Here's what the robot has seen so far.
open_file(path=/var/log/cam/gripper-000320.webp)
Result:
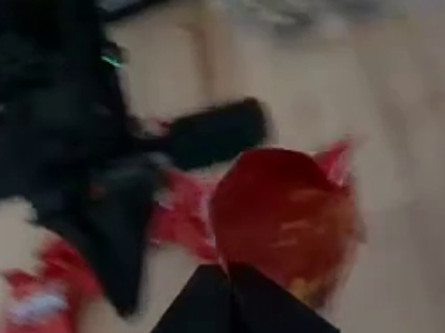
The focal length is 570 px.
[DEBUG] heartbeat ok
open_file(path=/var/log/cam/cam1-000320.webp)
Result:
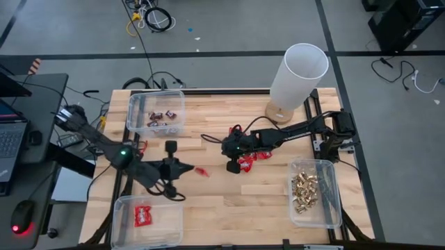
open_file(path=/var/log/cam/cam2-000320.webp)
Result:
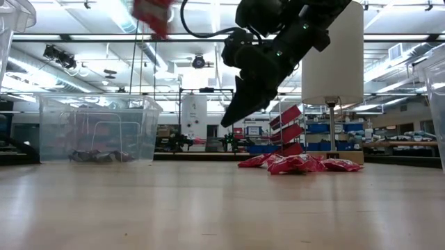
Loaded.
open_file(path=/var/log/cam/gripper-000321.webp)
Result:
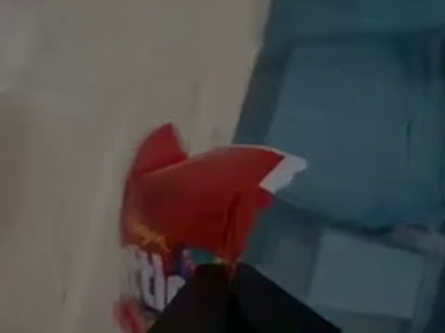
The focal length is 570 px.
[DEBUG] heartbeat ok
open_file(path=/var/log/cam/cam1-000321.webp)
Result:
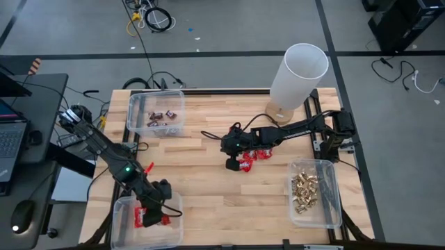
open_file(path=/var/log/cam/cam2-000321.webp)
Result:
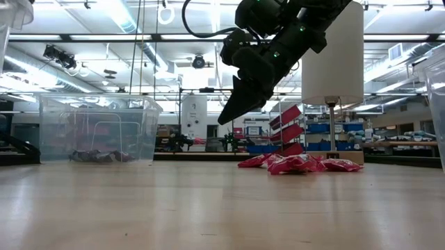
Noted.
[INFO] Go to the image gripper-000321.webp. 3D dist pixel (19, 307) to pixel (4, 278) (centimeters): 1.4
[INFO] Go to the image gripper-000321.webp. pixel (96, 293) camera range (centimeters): 23.5
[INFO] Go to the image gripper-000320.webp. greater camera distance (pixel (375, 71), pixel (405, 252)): pixel (375, 71)
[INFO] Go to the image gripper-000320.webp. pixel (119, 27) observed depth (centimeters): 67.5
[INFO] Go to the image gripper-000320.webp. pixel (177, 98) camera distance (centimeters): 54.8
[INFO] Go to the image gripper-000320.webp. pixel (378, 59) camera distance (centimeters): 48.9
